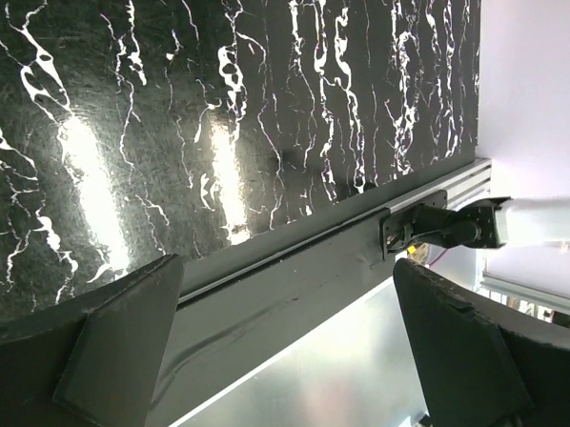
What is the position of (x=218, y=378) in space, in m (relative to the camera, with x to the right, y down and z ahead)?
(-0.075, 0.189, 0.424)

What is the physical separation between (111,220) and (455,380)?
30.4 cm

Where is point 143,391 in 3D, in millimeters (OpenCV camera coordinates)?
(-43, 54, 112)

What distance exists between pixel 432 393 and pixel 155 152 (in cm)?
30.2

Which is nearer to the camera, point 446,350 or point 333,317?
point 446,350

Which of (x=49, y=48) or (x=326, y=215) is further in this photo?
(x=326, y=215)

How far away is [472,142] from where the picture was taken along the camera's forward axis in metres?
0.743

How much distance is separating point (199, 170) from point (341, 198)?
21.8cm

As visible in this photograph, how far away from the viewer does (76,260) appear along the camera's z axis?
31.2 cm

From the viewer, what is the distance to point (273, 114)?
41.6cm

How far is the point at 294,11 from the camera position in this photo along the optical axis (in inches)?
16.19

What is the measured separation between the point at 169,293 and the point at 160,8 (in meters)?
0.288

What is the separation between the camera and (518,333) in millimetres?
74

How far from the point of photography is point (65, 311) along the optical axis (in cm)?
8.6

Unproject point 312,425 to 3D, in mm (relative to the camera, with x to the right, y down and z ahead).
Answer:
(41, 317, 550)

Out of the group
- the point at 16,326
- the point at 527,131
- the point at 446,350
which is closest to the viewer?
the point at 16,326

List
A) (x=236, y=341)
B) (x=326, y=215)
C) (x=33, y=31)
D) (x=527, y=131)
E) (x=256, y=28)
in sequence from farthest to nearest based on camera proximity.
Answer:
(x=527, y=131) > (x=326, y=215) > (x=236, y=341) > (x=256, y=28) > (x=33, y=31)

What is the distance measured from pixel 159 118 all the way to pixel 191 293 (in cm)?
17.9

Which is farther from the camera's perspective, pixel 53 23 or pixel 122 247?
pixel 122 247

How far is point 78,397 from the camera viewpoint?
79 millimetres

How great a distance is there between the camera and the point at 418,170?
0.652 meters

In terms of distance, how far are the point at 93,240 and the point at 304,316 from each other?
28.7 centimetres

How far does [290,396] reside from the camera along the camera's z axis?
1.666 feet
